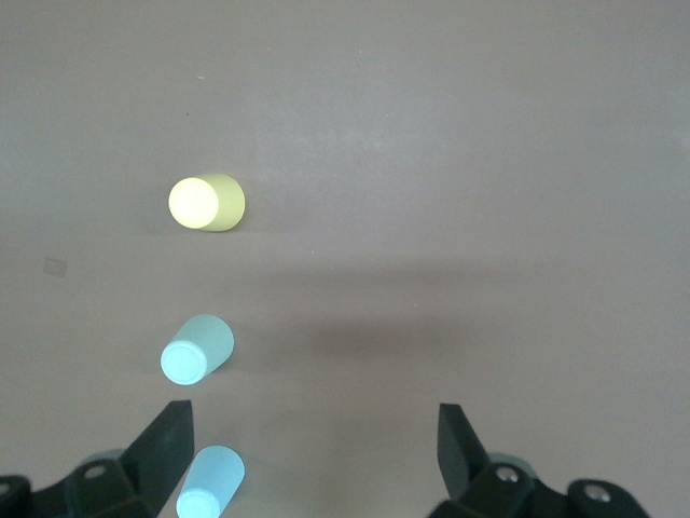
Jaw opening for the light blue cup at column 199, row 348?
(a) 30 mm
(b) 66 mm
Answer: (b)
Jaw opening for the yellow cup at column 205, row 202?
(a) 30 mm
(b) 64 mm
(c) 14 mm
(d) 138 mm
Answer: (b)
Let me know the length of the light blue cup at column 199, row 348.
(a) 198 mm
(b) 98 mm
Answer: (b)
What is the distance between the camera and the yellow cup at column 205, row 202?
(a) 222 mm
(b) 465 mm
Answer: (b)
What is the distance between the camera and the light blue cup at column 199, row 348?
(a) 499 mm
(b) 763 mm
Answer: (a)
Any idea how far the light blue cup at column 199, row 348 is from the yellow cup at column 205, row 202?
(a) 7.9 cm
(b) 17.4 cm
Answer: (b)
